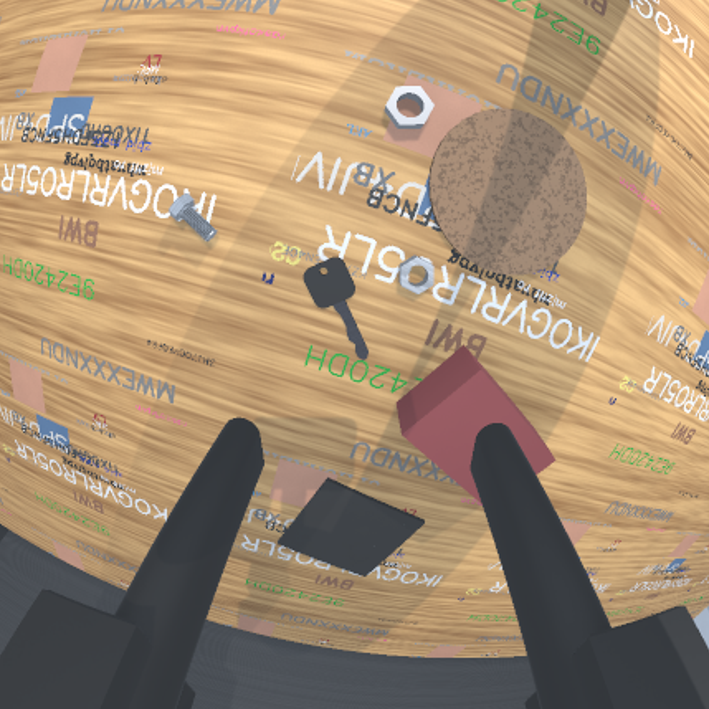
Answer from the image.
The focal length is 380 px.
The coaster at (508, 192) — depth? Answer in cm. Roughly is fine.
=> 16
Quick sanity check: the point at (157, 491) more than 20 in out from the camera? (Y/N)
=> N
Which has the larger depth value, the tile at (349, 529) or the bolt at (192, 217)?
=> tile
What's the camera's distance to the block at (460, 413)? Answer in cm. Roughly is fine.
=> 18
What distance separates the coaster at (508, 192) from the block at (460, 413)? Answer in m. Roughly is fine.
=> 0.11
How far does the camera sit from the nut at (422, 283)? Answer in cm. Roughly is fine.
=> 18
